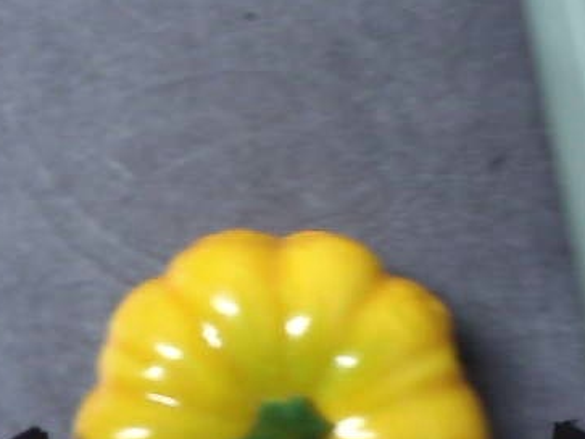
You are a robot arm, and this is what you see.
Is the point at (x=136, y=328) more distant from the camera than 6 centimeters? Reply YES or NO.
YES
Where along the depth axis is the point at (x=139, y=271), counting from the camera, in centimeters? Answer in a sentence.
The distance from the camera to the point at (x=139, y=271) is 18.8 centimeters.
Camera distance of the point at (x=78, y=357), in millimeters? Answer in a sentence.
The distance from the camera to the point at (x=78, y=357) is 183 millimeters.
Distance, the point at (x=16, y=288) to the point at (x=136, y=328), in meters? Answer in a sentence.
The estimated distance from the point at (x=136, y=328) to the point at (x=16, y=288) is 0.074 meters.
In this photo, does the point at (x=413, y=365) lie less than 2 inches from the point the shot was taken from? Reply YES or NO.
NO
